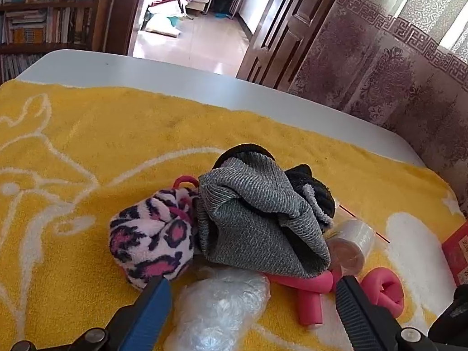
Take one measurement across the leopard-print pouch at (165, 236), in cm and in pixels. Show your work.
Actual span ≈ 4.5 cm
Edge pixels: (144, 199), (185, 270)
Apparent span = sqrt((185 - 144)^2 + (270 - 199)^2) = 82 px
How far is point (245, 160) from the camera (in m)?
0.197
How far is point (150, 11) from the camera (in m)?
2.266
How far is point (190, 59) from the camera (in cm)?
217.7
